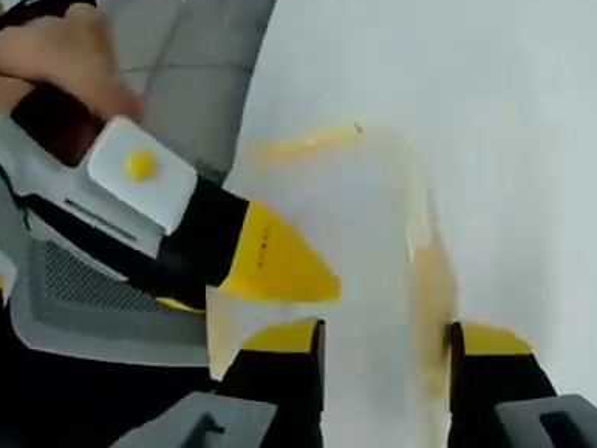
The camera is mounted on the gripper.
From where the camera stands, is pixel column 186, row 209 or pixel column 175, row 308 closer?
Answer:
pixel column 186, row 209
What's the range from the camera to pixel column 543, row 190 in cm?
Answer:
15.2 cm
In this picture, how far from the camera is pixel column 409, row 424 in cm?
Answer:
17.1 cm
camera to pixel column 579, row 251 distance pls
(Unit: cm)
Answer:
13.5 cm
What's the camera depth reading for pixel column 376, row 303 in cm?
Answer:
19.6 cm
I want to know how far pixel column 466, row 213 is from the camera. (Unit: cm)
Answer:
17.6 cm
